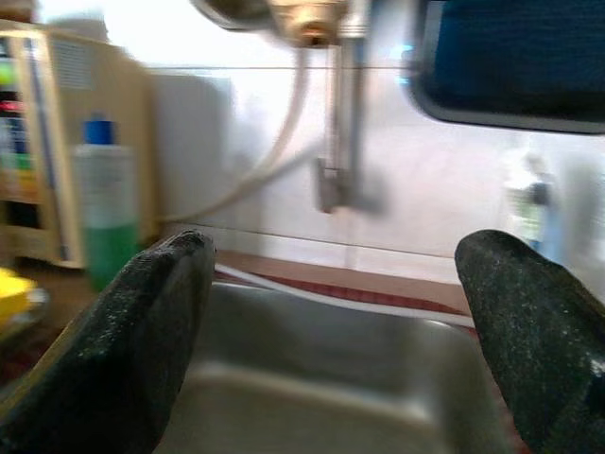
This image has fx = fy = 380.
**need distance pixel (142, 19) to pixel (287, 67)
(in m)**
about 0.245 m

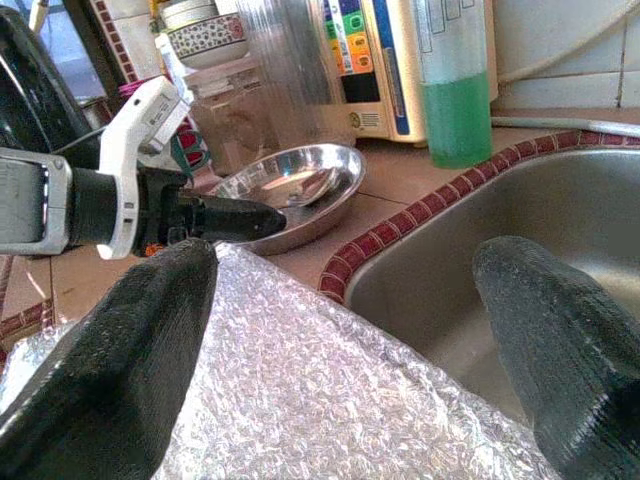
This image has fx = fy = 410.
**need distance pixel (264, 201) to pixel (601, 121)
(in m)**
about 0.331 m

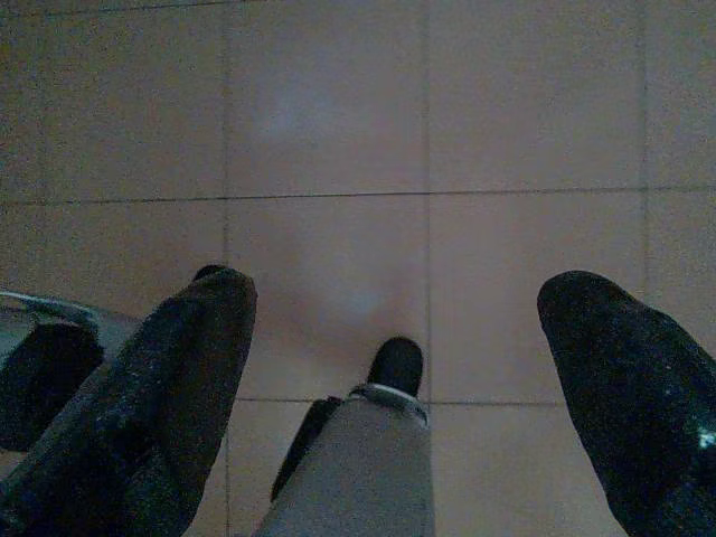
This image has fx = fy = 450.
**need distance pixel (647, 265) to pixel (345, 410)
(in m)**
about 0.553 m

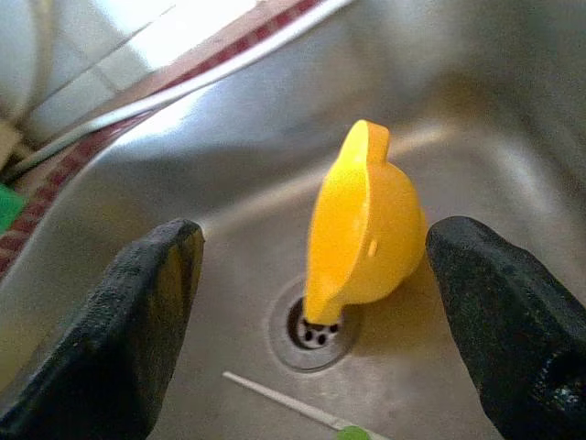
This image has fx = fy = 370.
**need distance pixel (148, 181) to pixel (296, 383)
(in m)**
about 0.236 m

